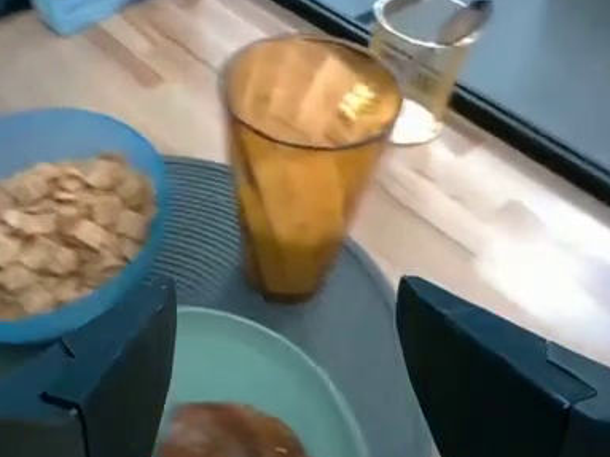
Measured from the camera, the farther of the spot at pixel x=566, y=433 and the spot at pixel x=497, y=105 is the spot at pixel x=497, y=105.
The depth of the spot at pixel x=429, y=117 is four hundred fifty-nine millimetres.
From the viewpoint of this photo, the spot at pixel x=464, y=312 is ninety-one millimetres away.
From where the picture was taken, the spot at pixel x=260, y=11 is about six hundred twelve millimetres away.
The image puts the spot at pixel x=502, y=417 at a depth of seventy-five millimetres.
